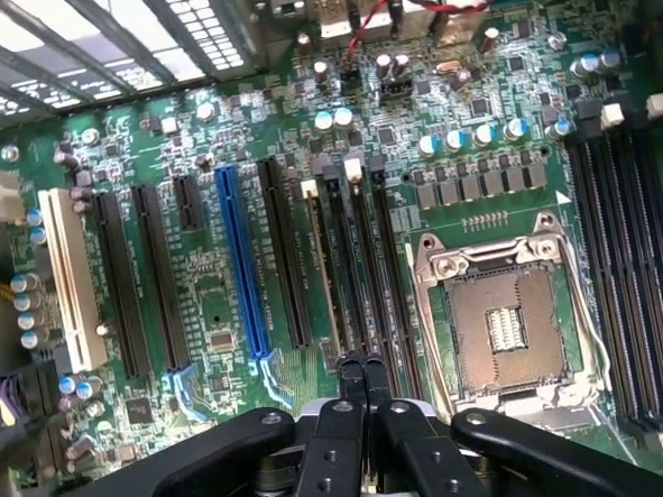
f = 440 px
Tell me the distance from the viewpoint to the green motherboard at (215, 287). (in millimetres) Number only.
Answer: 213
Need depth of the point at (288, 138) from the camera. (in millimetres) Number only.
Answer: 211
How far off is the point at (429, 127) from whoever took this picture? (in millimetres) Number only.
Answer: 209
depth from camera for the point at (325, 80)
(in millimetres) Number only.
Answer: 210
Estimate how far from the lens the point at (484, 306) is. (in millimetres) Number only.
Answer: 207
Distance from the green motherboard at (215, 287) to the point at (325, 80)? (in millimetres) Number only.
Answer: 113
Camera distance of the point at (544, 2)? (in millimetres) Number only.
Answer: 206
